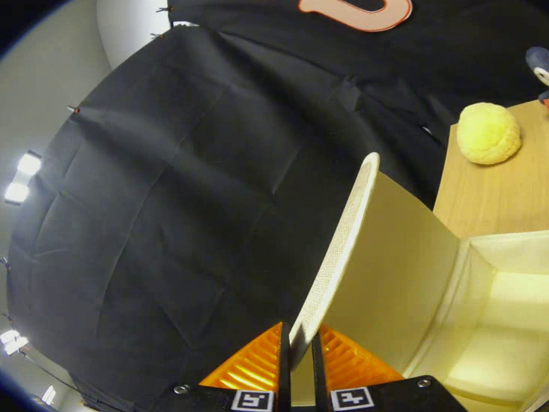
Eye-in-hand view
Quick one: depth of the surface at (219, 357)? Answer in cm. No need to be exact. Depth: 70 cm.
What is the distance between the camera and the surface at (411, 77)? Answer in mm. 689 mm, roughly.
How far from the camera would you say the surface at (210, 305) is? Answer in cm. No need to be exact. That's 73 cm.
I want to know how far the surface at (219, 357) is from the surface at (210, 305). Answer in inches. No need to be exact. They're about 9 in apart.
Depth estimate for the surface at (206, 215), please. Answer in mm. It's 769 mm away.
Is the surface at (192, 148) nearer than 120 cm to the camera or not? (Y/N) Y.
